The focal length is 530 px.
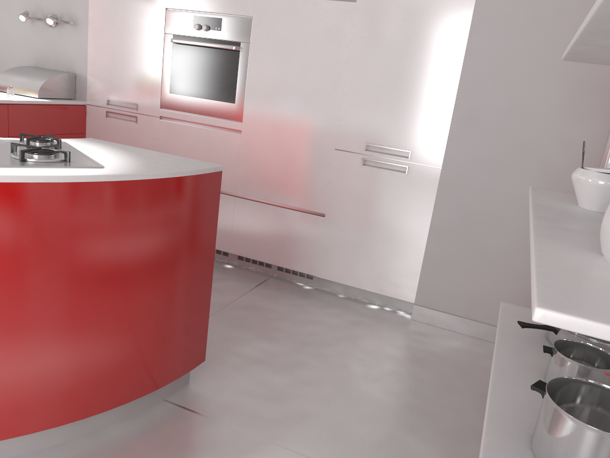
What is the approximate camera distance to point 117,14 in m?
3.34

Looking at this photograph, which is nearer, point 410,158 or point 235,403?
point 235,403

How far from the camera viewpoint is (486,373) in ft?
8.19

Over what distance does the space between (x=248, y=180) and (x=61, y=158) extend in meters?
1.70

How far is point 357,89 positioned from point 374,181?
1.67ft

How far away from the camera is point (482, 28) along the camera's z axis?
2.57 metres

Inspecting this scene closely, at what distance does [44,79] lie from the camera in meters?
3.36

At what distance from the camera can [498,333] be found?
194cm

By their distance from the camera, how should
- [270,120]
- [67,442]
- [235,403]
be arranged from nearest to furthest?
[67,442] → [235,403] → [270,120]

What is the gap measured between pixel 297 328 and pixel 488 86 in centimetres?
153

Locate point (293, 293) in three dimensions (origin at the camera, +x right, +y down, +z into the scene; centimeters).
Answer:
(-7, 38, 312)

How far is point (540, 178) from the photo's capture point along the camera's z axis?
2.60 meters

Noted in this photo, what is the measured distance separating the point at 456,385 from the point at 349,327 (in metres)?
0.64

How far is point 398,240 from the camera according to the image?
116 inches

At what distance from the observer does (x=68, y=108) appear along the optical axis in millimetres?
3449

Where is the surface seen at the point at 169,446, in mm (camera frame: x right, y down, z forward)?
(-446, 715, 1740)

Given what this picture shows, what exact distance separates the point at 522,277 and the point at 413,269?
22.1 inches

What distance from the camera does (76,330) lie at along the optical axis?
157 centimetres

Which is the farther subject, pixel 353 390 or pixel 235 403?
pixel 353 390

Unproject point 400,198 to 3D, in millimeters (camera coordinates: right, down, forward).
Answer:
(520, -168, 2890)

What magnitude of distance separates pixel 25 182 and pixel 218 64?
1987 mm

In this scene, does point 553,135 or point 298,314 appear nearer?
point 553,135

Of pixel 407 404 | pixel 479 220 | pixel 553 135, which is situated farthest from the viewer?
pixel 479 220
